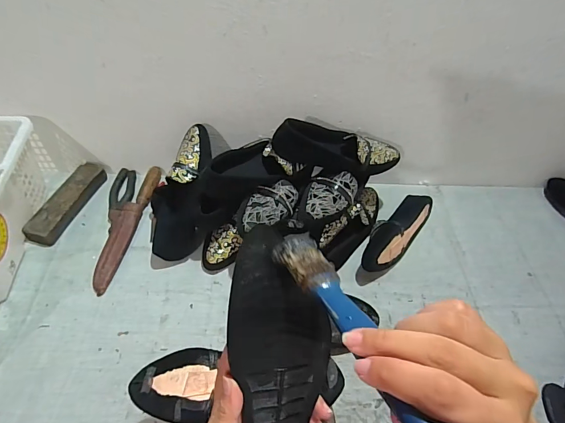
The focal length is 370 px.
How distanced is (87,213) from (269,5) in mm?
530

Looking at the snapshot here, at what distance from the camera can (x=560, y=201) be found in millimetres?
848

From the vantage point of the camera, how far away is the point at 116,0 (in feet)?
1.85

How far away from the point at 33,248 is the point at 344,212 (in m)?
0.59

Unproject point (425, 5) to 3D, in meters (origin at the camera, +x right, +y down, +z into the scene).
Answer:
(0.219, -0.313, 0.572)

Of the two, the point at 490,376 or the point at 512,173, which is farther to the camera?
the point at 512,173

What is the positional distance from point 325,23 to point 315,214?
30.6 centimetres

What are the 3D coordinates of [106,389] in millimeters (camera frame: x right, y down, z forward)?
(-263, 266, 539)

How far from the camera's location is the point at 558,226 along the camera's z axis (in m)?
0.81

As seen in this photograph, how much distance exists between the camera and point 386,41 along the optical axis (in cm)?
61.9

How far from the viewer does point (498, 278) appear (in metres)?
0.72

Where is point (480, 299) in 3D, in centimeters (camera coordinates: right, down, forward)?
(37.6, 16.9, 68.3)

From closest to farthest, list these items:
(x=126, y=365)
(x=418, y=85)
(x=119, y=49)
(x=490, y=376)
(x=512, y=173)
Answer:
1. (x=490, y=376)
2. (x=126, y=365)
3. (x=119, y=49)
4. (x=418, y=85)
5. (x=512, y=173)

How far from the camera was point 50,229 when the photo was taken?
0.69 m

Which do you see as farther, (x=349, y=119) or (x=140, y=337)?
(x=349, y=119)

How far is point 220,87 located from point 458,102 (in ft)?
1.49

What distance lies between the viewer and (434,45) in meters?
0.62

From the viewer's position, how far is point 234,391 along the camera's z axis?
252 mm

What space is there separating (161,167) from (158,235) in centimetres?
21.3

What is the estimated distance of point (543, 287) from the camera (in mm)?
707

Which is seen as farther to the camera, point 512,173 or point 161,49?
point 512,173

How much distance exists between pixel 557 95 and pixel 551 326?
445mm

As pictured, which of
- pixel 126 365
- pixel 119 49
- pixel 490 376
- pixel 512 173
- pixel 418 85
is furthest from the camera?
pixel 512 173
